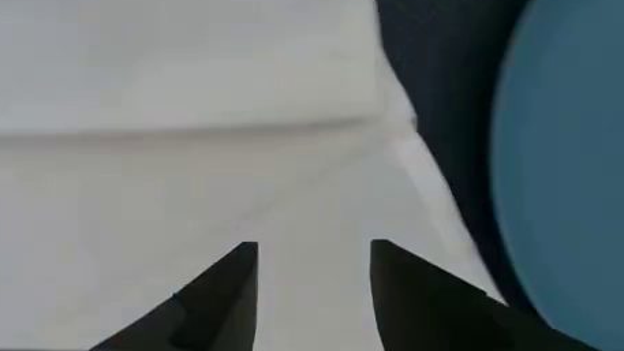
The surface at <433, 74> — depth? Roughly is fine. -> Depth: 0.23 m.
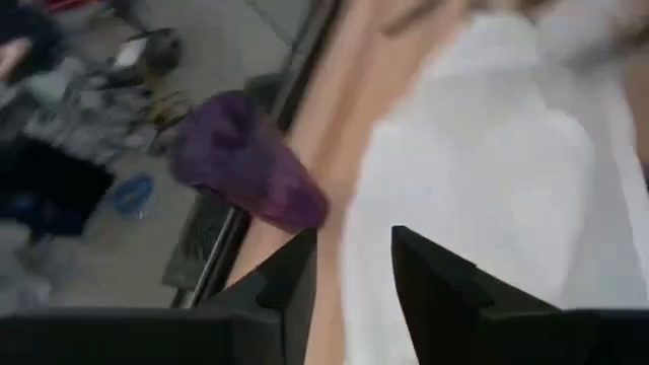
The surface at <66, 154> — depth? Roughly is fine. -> Depth: 1.93 m.
